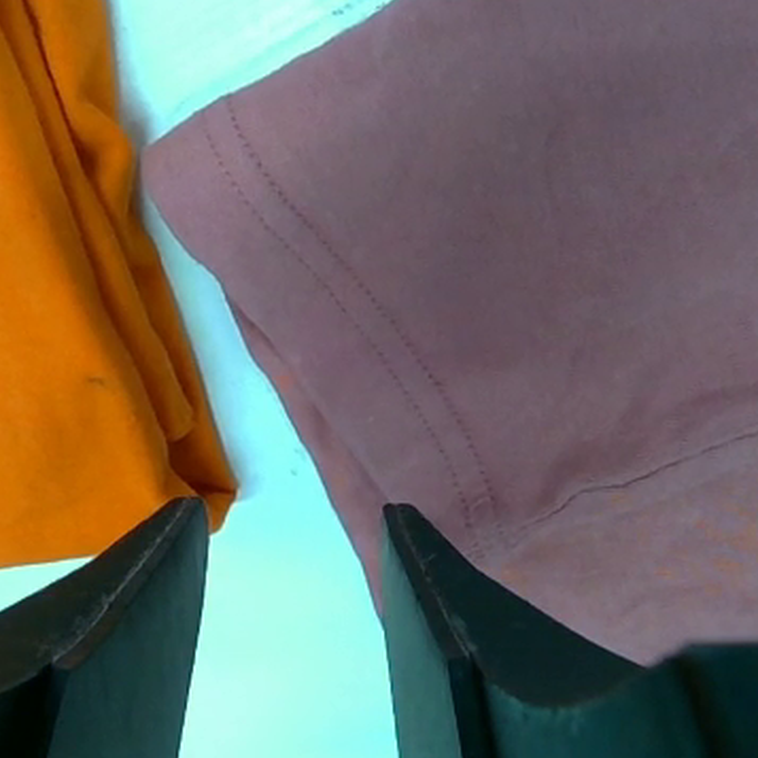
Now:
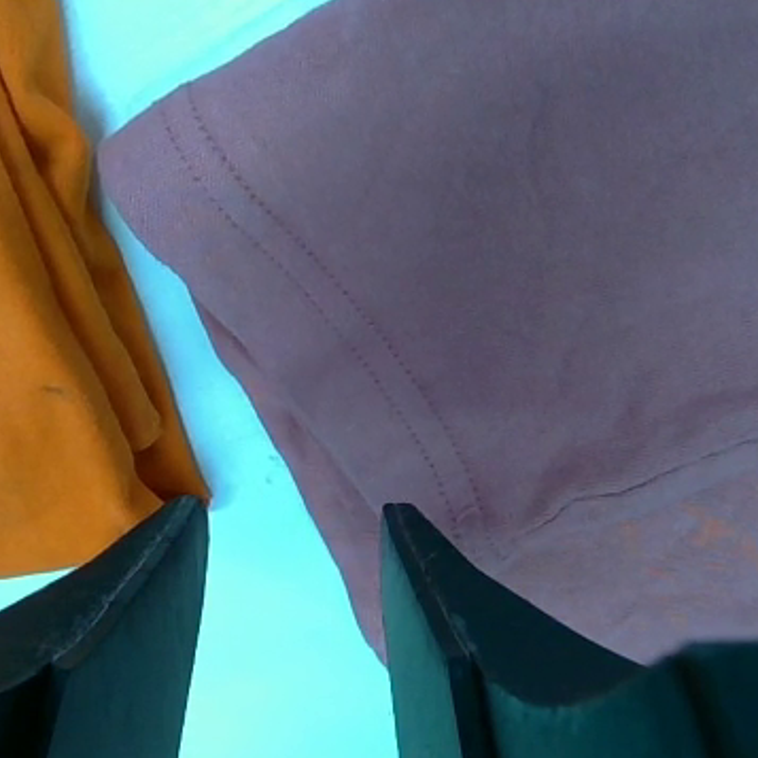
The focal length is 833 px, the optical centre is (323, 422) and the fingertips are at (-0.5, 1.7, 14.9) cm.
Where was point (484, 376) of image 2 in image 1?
[497, 373]
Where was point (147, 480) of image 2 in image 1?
[179, 470]
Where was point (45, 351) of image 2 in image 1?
[89, 344]
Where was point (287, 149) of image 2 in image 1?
[319, 158]
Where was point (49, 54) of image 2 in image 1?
[99, 66]
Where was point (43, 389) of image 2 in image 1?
[86, 380]
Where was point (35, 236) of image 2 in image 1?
[82, 236]
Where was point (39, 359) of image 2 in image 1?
[83, 352]
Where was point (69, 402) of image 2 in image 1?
[109, 392]
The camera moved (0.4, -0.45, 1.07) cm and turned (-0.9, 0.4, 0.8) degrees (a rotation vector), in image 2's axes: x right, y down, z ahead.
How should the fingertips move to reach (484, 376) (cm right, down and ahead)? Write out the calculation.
Match in image 1: (497, 373)
Lens distortion: small
With the camera's turn undone = (497, 373) rotated by (0.9, -0.4, -0.8) degrees = (490, 358)
Parallax in y = 358 - 376 = -18 px
Pixels from centre = 358 - 422 = -64 px
Depth = (focal length · move down - pixels from centre · move ahead) / parallax = (833 · (-0.45) - (-64) · 1.07) / (-18) = (-374.85 - (-68.48)) / (-18) = -306.37 / (-18) = 17.0 cm
Right of the camera = (x - centre x) · depth / focal length = (484 - 323) · 17.0 / 833 = 3.3 cm
Down from the camera = (y - centre y) · depth / focal length = (376 - 422) · 17.0 / 833 = -0.9 cm
From the fingertips = (right, down, depth) - fingertips = (3.3, -0.9, 17.0) - (-0.5, 1.7, 14.9) = (3.8, -2.6, 2.1) cm
If I closed now, would that point be between the fingertips? no
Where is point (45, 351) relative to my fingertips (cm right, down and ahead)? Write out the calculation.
Match in image 1: (89, 344)
Lens distortion: small
With the camera's turn undone = (89, 344) rotated by (0.9, -0.4, -0.8) degrees = (81, 334)
Parallax in x = 81 - 45 = 36 px
Pixels from centre = 81 - 323 = -242 px
Depth = (focal length · move right - pixels from centre · move ahead) / parallax = (833 · 0.4 - (-242) · 1.07) / 36 = (333.2 - (-258.94)) / 36 = 592.14 / 36 = 16.4 cm
Right of the camera = (x - centre x) · depth / focal length = (45 - 323) · 16.4 / 833 = -5.5 cm
Down from the camera = (y - centre y) · depth / focal length = (351 - 422) · 16.4 / 833 = -1.4 cm
From the fingertips = (right, down, depth) - fingertips = (-5.5, -1.4, 16.4) - (-0.5, 1.7, 14.9) = (-5.0, -3.1, 1.5) cm
If I closed now, would that point be between the fingertips? no
